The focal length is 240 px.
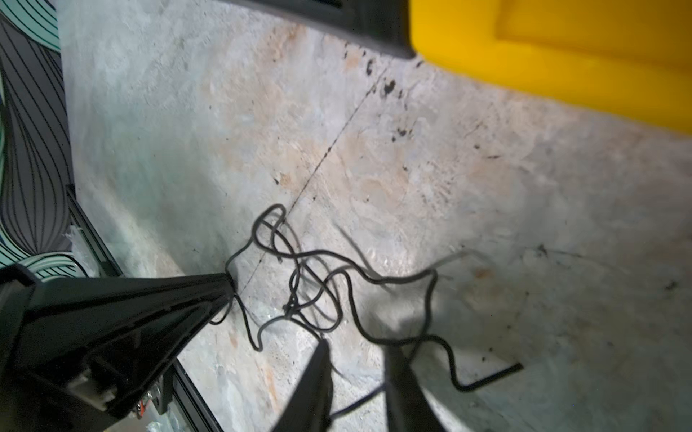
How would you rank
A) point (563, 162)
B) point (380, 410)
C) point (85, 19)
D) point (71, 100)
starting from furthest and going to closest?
1. point (71, 100)
2. point (85, 19)
3. point (380, 410)
4. point (563, 162)

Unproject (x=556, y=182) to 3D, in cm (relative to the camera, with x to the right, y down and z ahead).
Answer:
(5.3, -0.7, 6.4)

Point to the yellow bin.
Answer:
[543, 56]

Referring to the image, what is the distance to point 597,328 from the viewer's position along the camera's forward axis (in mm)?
63

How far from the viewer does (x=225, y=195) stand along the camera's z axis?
0.15 m

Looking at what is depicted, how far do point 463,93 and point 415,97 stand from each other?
15 mm

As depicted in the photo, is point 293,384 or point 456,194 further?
point 293,384

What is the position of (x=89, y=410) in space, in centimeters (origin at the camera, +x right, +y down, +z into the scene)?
(-12.6, 8.7, 11.5)

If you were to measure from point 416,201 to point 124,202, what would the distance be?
326 mm

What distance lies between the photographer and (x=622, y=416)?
0.06 metres

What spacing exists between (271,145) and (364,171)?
5.6cm

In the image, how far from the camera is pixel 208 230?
170 millimetres

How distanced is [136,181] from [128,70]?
92mm

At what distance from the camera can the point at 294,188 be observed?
0.12 meters

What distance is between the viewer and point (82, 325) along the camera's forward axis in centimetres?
10.7

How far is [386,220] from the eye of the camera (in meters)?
0.09

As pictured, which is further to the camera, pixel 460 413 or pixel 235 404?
pixel 235 404

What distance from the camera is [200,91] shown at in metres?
0.15
